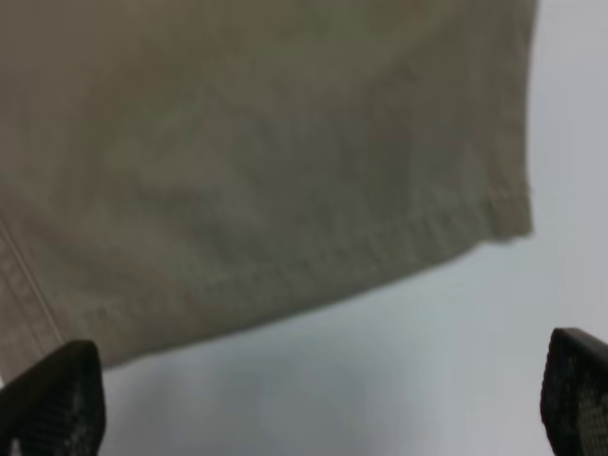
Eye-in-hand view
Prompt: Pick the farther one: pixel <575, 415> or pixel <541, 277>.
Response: pixel <541, 277>

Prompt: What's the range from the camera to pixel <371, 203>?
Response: 24.1 cm

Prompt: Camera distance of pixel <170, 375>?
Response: 24.6 cm

